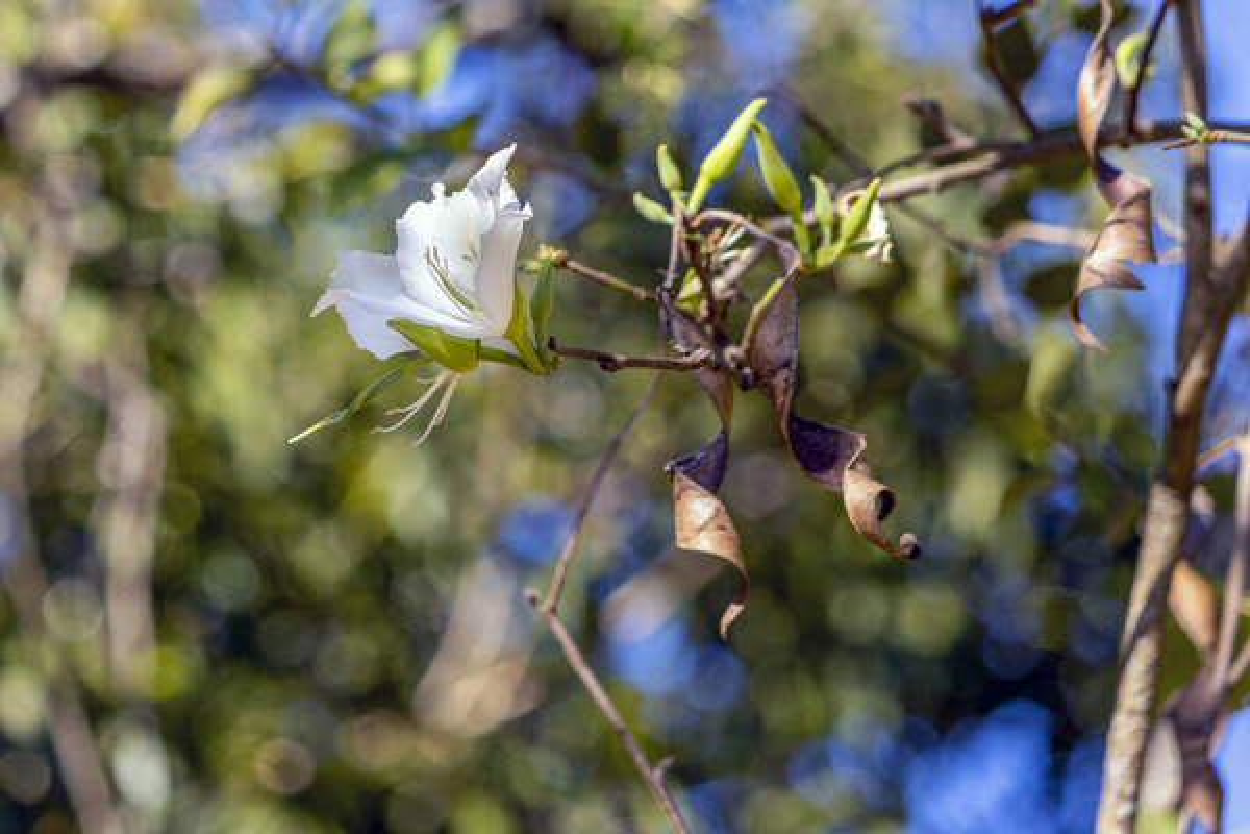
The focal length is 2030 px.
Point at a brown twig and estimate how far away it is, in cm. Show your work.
Pixel: (590, 499)
Opposite edges: (542, 609), (657, 374)
Size in the image = sqrt((657 - 542)**2 + (609 - 374)**2) = 262 px
Real size ~ 7.1 cm
Depth = focal length * real size / size in the image = 2030 * 7.1 / 262 = 55.0 cm
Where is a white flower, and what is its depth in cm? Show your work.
Pixel: (440, 278)
Opposite edges: (384, 430), (515, 146)
Size in the image = sqrt((515 - 384)**2 + (430 - 146)**2) = 313 px
Real size ~ 7.6 cm
Depth = focal length * real size / size in the image = 2030 * 7.6 / 313 = 49.3 cm
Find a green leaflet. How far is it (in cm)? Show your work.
Pixel: (365, 397)
Opposite edges: (288, 443), (428, 357)
Size in the image = sqrt((428 - 288)**2 + (443 - 357)**2) = 164 px
Real size ~ 3.8 cm
Depth = focal length * real size / size in the image = 2030 * 3.8 / 164 = 47.0 cm
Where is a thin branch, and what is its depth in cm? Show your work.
Pixel: (1017, 155)
Opposite edges: (771, 226), (1246, 126)
Size in the image = sqrt((1246 - 771)**2 + (226 - 126)**2) = 485 px
Real size ~ 14.8 cm
Depth = focal length * real size / size in the image = 2030 * 14.8 / 485 = 61.9 cm
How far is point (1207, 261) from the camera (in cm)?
54.3
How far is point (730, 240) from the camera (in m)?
0.528
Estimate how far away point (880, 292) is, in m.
0.808
